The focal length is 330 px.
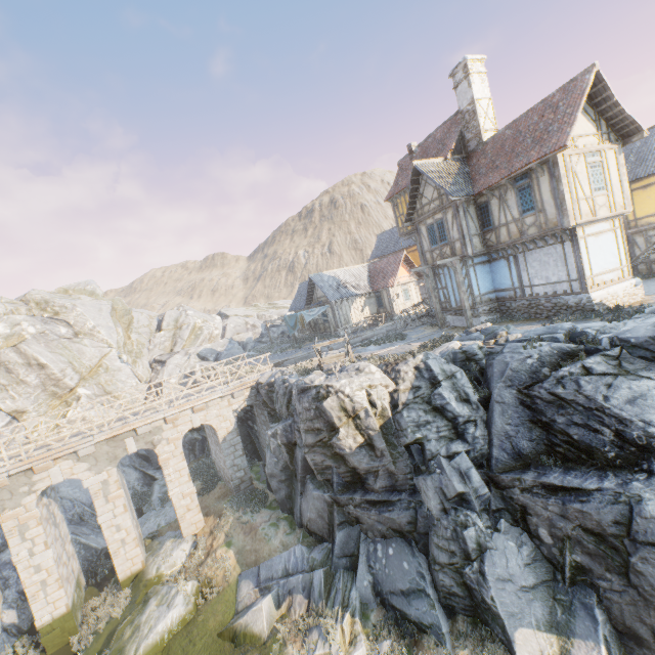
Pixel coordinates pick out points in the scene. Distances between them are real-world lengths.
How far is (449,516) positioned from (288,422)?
8.01 m

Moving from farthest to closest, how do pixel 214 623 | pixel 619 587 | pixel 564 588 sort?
pixel 214 623
pixel 564 588
pixel 619 587

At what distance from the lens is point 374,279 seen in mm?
33938

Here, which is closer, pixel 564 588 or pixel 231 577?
pixel 564 588

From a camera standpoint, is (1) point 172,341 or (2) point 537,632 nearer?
(2) point 537,632

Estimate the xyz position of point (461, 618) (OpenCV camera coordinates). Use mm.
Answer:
(4142, 9030, 10156)

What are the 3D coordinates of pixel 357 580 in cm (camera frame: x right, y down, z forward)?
(112, 937, 1212)

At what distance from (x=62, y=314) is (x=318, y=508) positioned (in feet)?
107

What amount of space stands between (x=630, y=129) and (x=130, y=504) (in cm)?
3036

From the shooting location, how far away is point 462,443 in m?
11.3

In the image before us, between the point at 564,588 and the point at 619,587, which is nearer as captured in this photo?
the point at 619,587

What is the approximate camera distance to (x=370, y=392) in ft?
41.4

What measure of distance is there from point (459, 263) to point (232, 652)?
765 inches

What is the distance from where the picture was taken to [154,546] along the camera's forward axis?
18.2 m

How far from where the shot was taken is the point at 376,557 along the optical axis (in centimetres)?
1238

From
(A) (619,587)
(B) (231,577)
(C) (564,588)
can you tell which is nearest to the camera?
(A) (619,587)

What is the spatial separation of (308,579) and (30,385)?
89.5 feet

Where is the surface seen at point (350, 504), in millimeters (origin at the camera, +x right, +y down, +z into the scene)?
(920, 7054, 13086)

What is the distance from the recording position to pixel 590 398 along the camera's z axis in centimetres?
966

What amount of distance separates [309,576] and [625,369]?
1293 cm

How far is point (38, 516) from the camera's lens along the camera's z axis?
14102 mm

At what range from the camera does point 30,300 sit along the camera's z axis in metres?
31.9

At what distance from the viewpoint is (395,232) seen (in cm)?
3825
